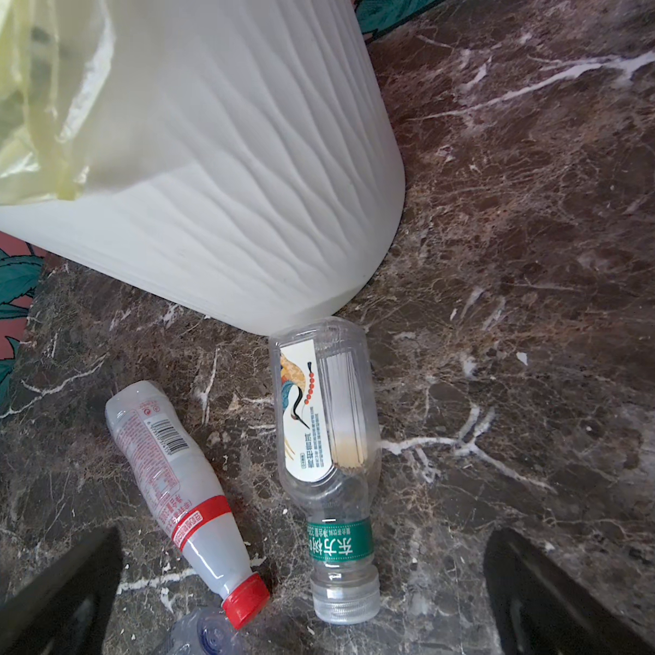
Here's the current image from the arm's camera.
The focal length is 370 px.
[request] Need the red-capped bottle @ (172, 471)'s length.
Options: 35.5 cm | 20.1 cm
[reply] 20.1 cm
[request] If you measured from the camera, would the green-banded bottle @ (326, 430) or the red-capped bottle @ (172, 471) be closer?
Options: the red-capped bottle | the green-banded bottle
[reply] the green-banded bottle
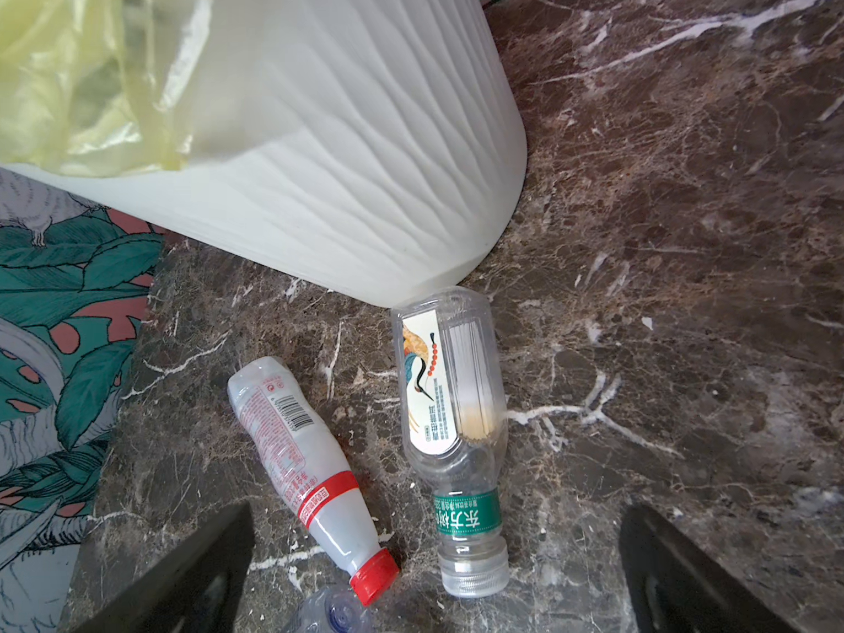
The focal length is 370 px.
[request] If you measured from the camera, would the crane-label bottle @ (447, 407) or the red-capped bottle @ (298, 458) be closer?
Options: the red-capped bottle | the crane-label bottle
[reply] the crane-label bottle
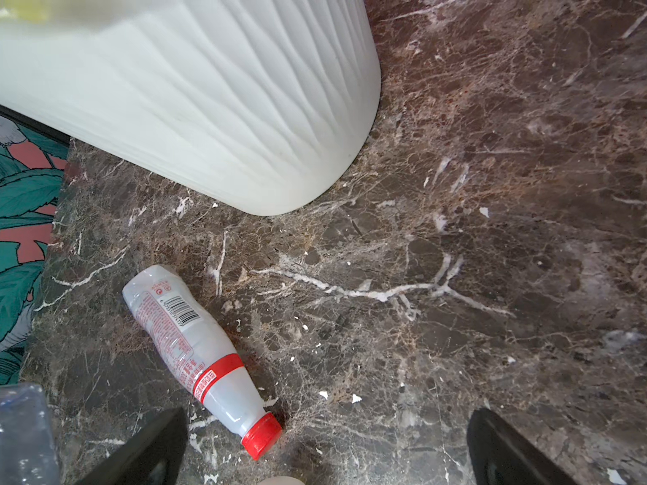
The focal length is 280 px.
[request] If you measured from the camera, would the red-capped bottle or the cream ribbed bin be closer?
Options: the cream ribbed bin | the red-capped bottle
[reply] the cream ribbed bin
